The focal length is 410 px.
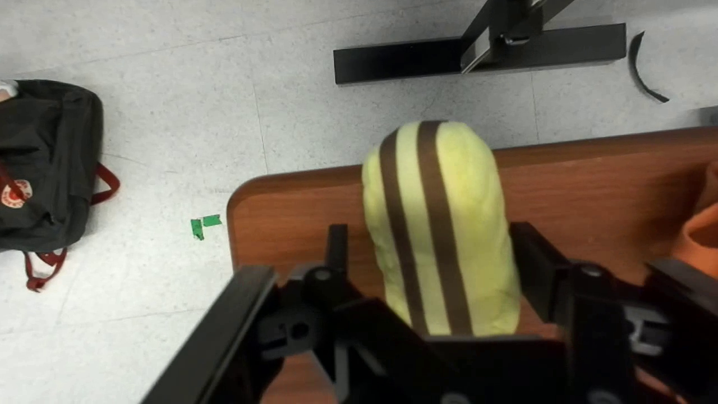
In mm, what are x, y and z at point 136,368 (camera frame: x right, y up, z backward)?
(-556, -408, -1017)

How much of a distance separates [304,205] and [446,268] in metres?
0.074

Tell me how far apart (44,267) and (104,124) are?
0.385 metres

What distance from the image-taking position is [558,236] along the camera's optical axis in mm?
176

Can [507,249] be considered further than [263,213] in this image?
No

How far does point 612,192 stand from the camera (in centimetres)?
17.3

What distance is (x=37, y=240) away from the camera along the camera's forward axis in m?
0.913

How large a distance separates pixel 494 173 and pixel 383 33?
2.668 feet

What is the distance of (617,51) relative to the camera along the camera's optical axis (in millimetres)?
843

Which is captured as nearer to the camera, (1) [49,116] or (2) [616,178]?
(2) [616,178]

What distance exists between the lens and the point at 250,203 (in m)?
0.184

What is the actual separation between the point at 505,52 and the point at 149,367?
1101 millimetres

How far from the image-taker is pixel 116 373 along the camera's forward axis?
40.24 inches

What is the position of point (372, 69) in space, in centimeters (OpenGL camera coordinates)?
(2.2, 27.9, -85.7)

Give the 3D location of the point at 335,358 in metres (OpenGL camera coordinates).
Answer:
(-0.006, -0.039, -0.103)

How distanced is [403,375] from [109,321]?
3.762 feet

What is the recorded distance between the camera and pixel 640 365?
0.119m

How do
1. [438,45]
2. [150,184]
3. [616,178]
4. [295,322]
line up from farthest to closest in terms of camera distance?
[150,184] > [438,45] > [616,178] > [295,322]

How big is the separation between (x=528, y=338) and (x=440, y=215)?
4.5 cm

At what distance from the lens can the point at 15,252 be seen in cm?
100.7

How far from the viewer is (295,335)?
11.7cm

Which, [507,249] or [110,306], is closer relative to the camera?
[507,249]

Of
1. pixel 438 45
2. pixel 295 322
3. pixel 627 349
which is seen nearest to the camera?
pixel 627 349
